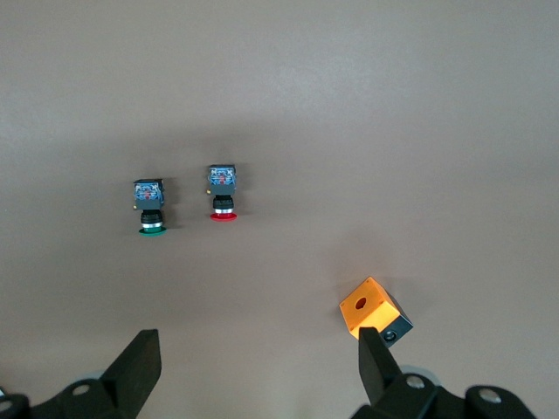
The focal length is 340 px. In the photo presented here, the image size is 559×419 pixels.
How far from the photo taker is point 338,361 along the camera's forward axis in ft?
1.959

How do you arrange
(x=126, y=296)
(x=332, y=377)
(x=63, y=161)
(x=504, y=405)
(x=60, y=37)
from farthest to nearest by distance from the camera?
(x=332, y=377) > (x=126, y=296) > (x=63, y=161) > (x=60, y=37) > (x=504, y=405)

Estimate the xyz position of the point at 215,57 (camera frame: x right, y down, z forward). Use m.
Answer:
(-0.087, -0.202, 0.442)

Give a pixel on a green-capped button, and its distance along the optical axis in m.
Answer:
(151,209), 0.482 m

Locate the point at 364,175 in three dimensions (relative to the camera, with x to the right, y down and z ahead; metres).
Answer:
(0.123, -0.053, 0.499)

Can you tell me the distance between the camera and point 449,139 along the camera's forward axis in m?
0.490

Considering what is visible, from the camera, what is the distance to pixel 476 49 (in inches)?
17.91

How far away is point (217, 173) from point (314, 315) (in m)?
0.287

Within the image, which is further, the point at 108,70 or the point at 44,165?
the point at 44,165

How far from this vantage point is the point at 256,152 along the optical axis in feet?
1.580

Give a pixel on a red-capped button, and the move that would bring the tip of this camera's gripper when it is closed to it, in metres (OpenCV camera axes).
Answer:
(223,195), offset (-0.071, -0.082, 0.311)

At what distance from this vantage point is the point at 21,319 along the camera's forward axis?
21.20 inches

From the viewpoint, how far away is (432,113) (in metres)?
0.478

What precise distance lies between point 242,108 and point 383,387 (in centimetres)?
41.2

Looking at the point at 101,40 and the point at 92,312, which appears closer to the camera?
the point at 101,40

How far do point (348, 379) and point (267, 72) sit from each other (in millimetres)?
536

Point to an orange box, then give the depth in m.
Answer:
(374, 313), 0.483 m

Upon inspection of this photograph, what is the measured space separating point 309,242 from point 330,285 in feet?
0.277

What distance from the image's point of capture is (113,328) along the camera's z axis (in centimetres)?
55.3

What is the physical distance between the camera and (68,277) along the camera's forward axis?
1.713 ft
